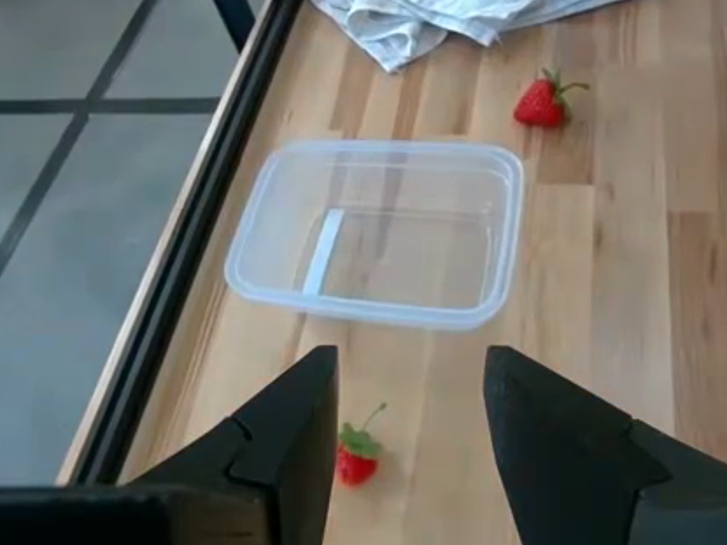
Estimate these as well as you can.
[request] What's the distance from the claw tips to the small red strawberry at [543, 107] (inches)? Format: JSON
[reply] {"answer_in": 13.9}
